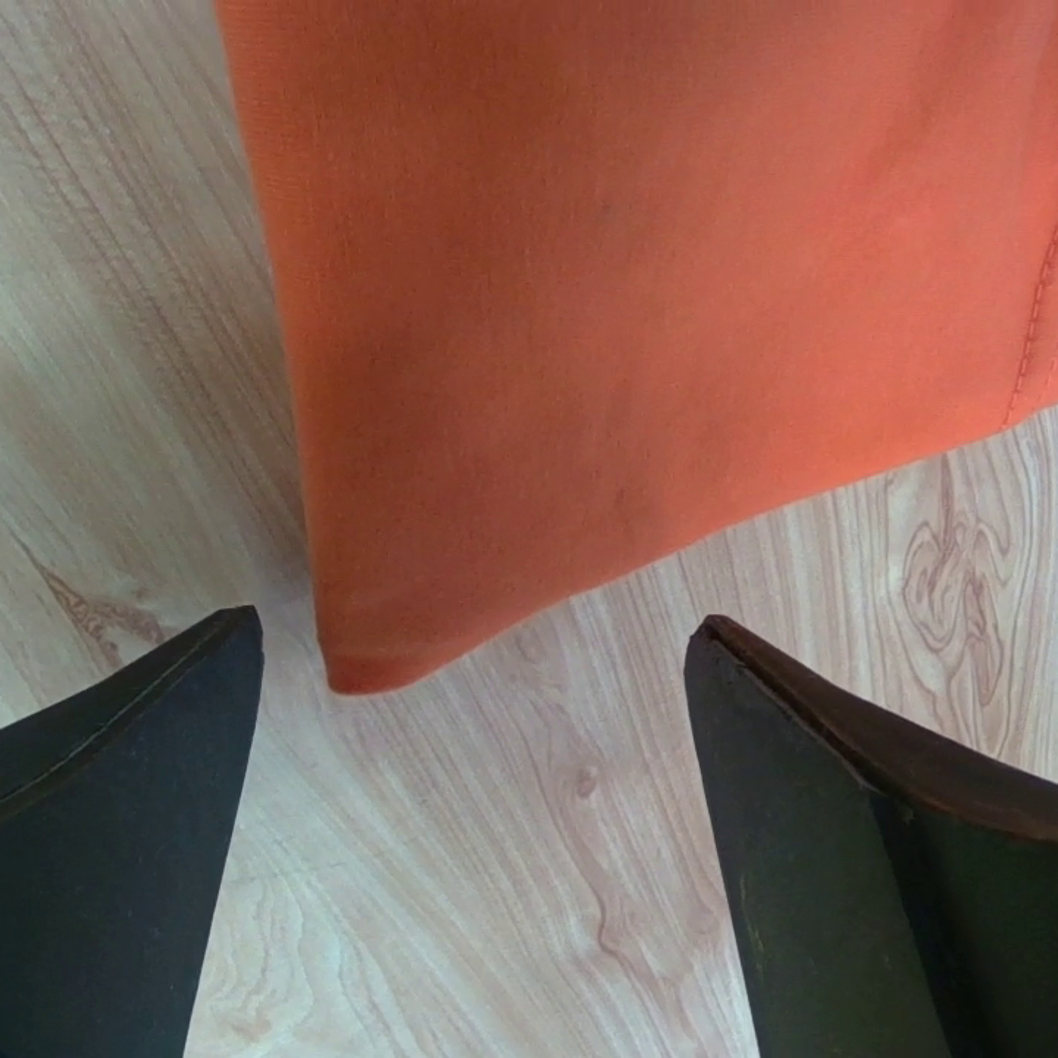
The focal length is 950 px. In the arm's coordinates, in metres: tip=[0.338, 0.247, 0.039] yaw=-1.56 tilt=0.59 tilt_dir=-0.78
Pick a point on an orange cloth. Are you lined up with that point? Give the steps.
Orange cloth: at (711, 247)
Going straight down, the gripper lands at: (458, 620)
Offset right in the picture ≈ 0.044 m
Offset up in the picture ≈ 0.056 m
Picture right, in the arm's axes = (cos(yaw), sin(yaw)) = (cos(-1.56), sin(-1.56)) = (0.011, -1.000)
Picture up, in the arm's axes = (-sin(yaw), cos(yaw)) = (1.000, 0.011)
Move = offset right · picture right + offset up · picture up = 0.044 · (0.011, -1.000) + 0.056 · (1.000, 0.011) = (0.056, -0.043) m
New position = tip + move = (0.338, 0.247) + (0.056, -0.043) = (0.394, 0.204) m
Distance to move = √(0.056² + (-0.043)²) = 0.071 m
Lined up (within 0.02 m)? 0.071 ≥ 0.02, so no
